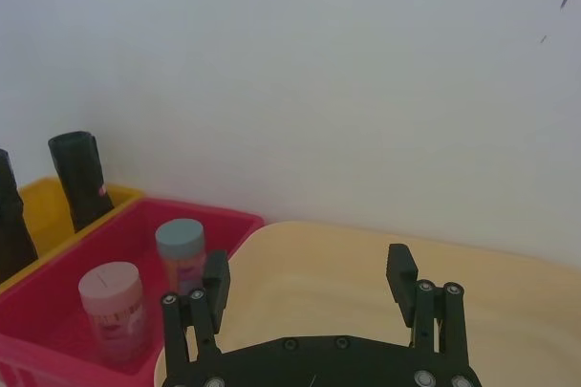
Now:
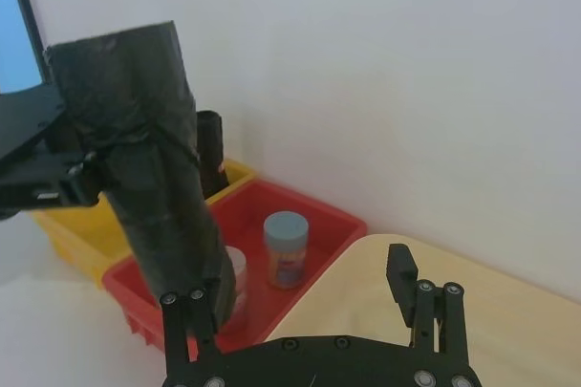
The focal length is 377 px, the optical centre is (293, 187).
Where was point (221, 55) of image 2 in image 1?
[85, 75]
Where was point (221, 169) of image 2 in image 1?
[102, 192]
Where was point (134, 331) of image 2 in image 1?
[13, 384]
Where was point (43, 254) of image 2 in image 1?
out of view
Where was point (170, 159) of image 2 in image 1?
moved
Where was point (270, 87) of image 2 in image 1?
[143, 100]
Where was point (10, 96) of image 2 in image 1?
out of view
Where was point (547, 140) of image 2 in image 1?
[394, 104]
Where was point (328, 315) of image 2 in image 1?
[237, 311]
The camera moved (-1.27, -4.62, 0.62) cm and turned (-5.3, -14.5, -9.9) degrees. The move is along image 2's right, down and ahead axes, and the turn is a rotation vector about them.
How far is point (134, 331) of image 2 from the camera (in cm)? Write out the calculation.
In image 1: (13, 384)
Lens distortion: small
With the camera's turn undone = (13, 384) rotated by (5.3, 14.5, 9.9) degrees = (125, 284)
Shift in y = 284 − 331 = -47 px
Pixels from centre = 284 − 187 = 97 px
Depth = (focal length × move down − pixels from centre × move ahead) / shift = (377 × (-4.62) − 97 × 0.62) / (-47) = (-1741.74 − 60.14) / (-47) = -1801.88 / (-47) = 38.3 cm
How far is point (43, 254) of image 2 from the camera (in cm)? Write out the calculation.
In image 1: out of view, so can't triangulate
Depth by eye ≈ 46.8 cm
